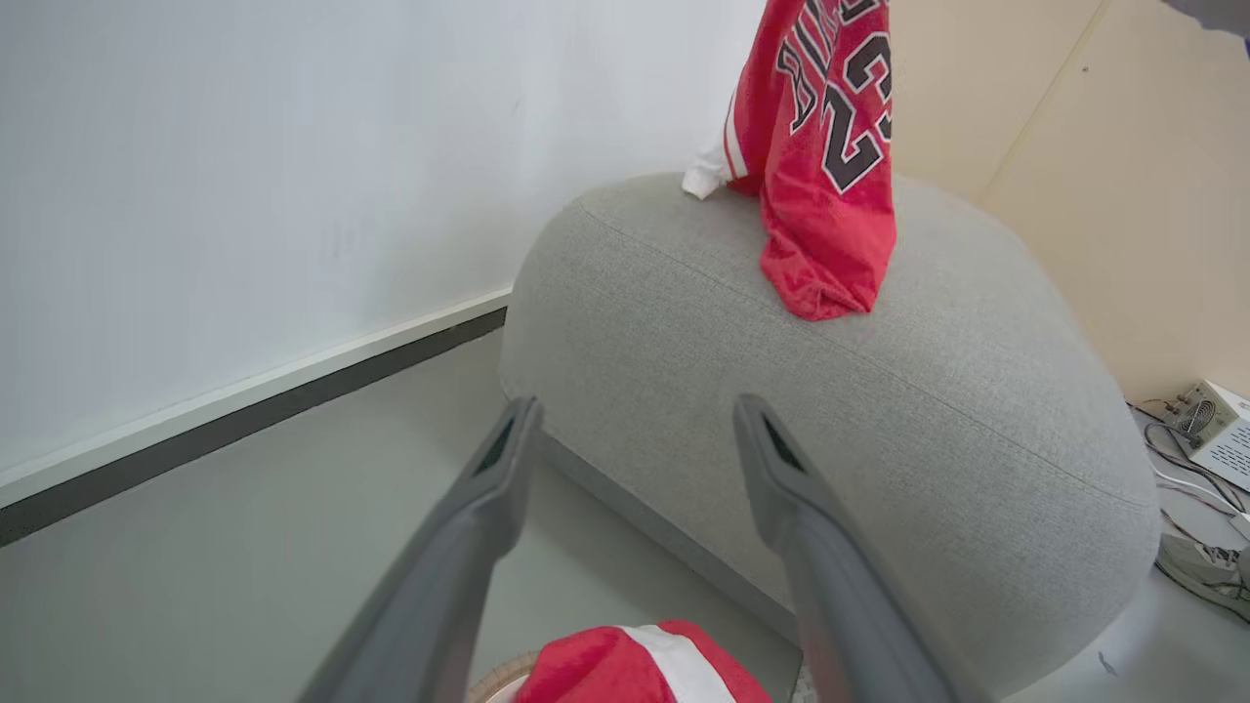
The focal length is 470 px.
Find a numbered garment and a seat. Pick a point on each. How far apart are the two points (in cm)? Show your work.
Numbered garment: at (830, 177), depth: about 33.8 cm
Seat: at (879, 419), depth: about 32.5 cm
Gap in the image plane: about 17.6 cm
Depth gap = 33.8 - 32.5 = 1.3 cm
Straight-line distance = sqrt(gap in the image plane^2 + depth gap^2) = sqrt(17.6^2 + 1.3^2) = 17.6 cm
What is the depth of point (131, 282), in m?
0.352
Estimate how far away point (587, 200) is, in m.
0.434
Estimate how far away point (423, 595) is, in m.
0.062
